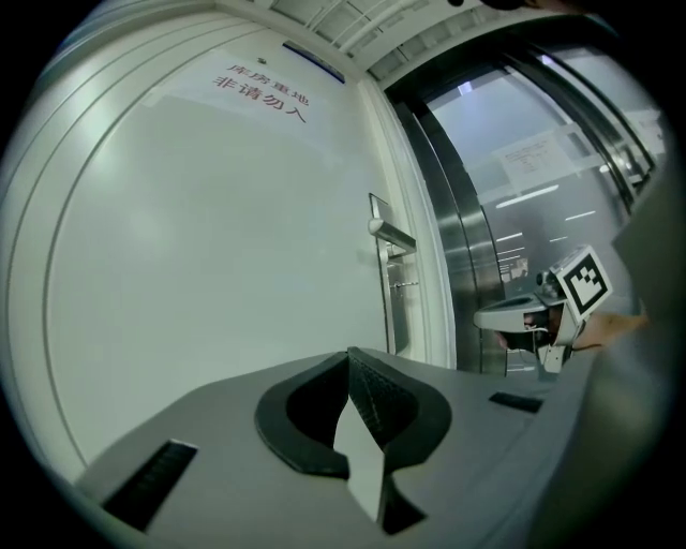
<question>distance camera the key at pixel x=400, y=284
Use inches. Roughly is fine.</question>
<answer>about 12 in</answer>
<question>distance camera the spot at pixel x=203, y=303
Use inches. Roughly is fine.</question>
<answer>about 4 in</answer>
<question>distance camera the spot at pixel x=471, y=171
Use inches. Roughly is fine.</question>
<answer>about 22 in</answer>
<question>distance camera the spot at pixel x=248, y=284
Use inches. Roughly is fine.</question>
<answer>about 6 in</answer>
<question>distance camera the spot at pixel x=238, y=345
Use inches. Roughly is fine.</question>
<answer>about 5 in</answer>
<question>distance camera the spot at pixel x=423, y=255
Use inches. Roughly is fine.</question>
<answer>about 14 in</answer>
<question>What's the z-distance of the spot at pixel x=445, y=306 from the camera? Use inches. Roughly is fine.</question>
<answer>about 14 in</answer>
